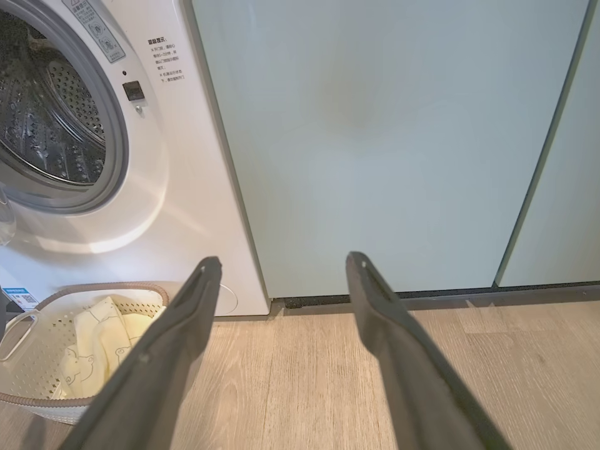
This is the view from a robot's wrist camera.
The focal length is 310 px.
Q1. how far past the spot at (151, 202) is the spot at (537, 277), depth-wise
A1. ~7.3 cm

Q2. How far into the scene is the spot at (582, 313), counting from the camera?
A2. ~60.2 cm

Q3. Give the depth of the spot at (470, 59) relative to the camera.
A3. ~34.6 cm

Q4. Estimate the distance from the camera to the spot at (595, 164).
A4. ~42.3 cm

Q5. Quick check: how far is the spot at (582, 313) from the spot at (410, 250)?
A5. ~40.0 cm

